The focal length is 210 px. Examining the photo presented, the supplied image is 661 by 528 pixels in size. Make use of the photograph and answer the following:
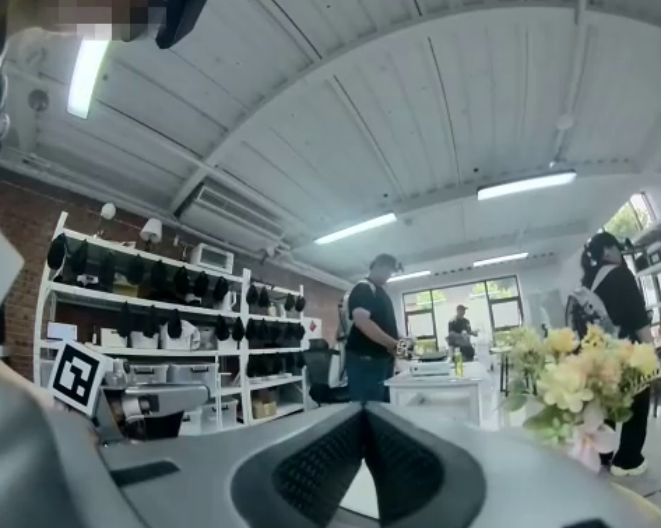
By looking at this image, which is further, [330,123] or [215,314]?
[215,314]

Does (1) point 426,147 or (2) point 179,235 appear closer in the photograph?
(1) point 426,147

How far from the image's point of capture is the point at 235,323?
2440mm

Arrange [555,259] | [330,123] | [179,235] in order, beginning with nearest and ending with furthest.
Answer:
1. [330,123]
2. [179,235]
3. [555,259]

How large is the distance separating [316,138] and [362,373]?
90.57 inches

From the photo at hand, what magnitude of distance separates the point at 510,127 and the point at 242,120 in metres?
2.636

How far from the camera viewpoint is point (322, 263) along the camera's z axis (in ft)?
16.648

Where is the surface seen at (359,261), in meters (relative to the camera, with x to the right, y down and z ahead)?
(0.722, -0.060, 5.199)

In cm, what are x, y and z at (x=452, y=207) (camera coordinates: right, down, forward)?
(193.0, -98.4, 305.4)

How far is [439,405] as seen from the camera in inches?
43.34

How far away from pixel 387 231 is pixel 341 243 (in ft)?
3.231

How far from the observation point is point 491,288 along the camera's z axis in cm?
433.2

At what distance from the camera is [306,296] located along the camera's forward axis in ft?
14.604

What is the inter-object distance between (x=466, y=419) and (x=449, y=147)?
2592 mm

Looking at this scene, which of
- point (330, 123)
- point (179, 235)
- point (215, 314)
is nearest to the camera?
point (330, 123)

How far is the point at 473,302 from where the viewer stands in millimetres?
4524

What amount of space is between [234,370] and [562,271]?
6896 mm

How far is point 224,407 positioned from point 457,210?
4.300 metres

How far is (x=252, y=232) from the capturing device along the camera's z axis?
313.0 cm

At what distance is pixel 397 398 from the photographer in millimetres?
1157

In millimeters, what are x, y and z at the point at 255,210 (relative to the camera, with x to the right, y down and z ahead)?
(-1079, -776, 3007)

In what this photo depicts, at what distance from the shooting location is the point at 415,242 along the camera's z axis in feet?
13.761

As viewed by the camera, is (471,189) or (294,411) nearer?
(471,189)
